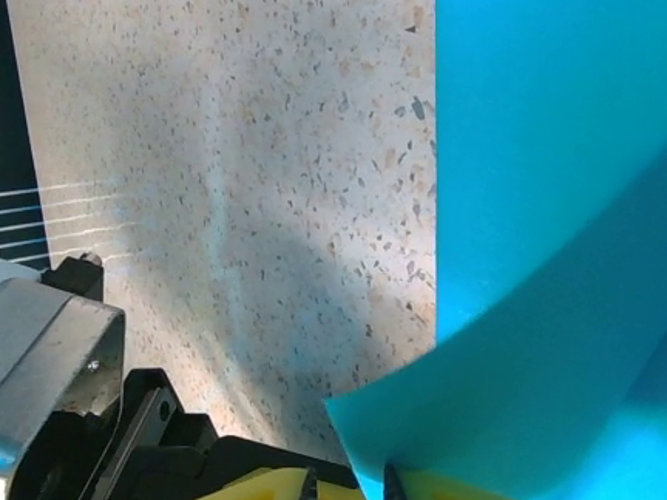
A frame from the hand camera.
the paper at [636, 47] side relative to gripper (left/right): right
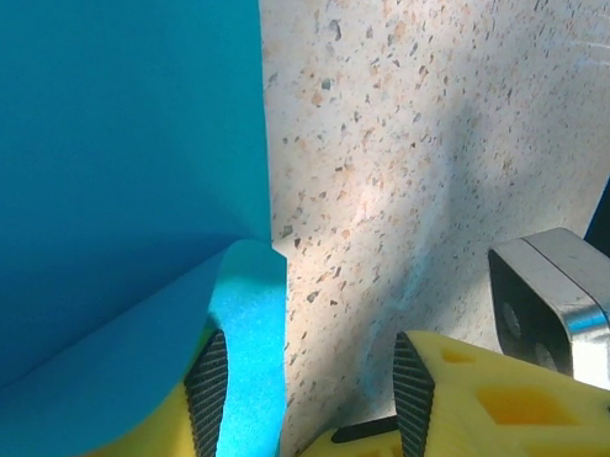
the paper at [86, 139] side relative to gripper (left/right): left
